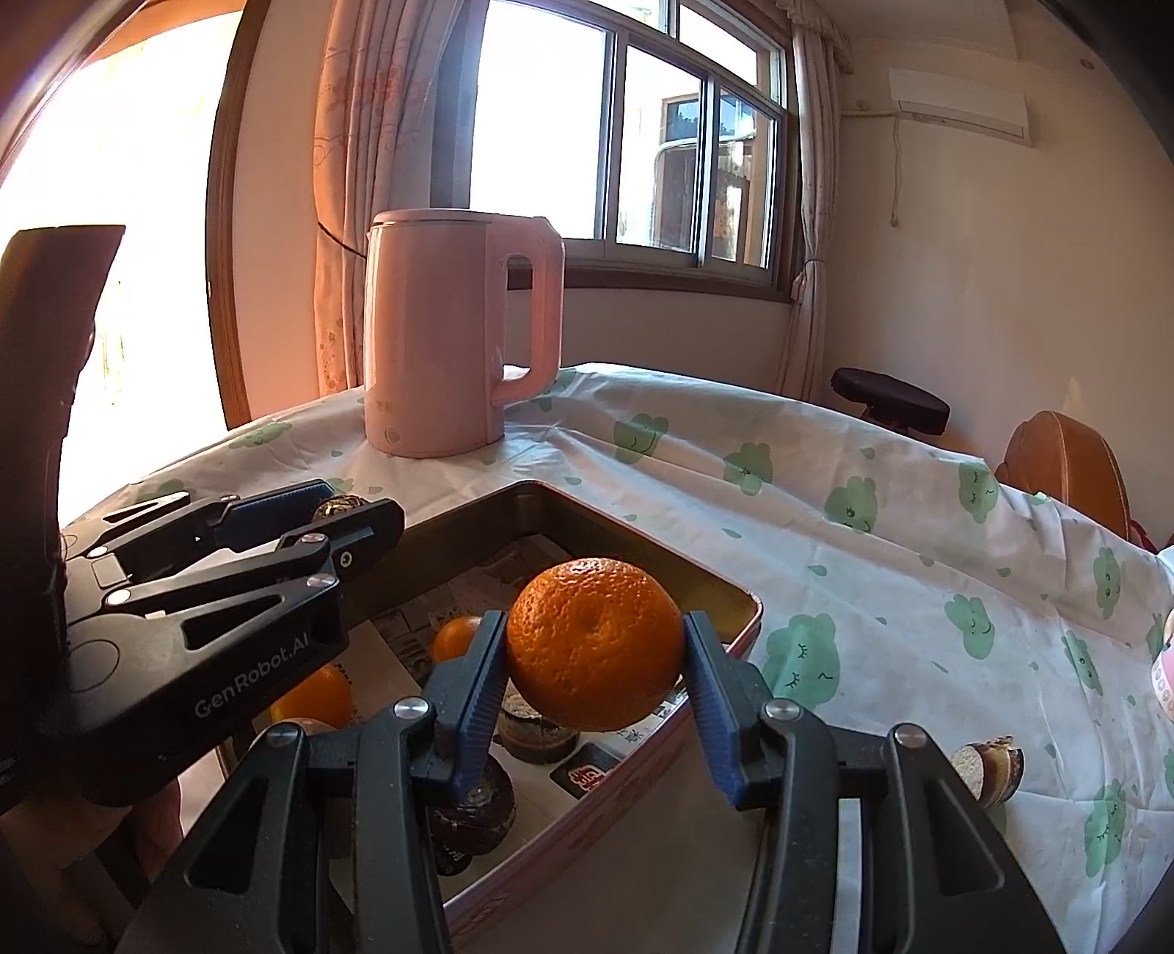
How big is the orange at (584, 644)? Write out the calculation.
Physical size ≈ 4.3 cm
Opposite edges: (506, 644), (684, 644)
Size in pixels = 684 - 506 = 178 px
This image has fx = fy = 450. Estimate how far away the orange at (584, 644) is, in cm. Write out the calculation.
Distance from the camera = focal length × physical size / size in pixels = 450 × 4.3 / 178 = 10.9 cm
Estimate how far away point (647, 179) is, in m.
1.315
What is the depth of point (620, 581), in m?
0.110
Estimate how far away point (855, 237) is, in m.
1.787
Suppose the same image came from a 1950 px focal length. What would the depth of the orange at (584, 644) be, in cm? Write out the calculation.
Distance from the camera = focal length × physical size / size in pixels = 1950 × 4.3 / 178 = 47.1 cm
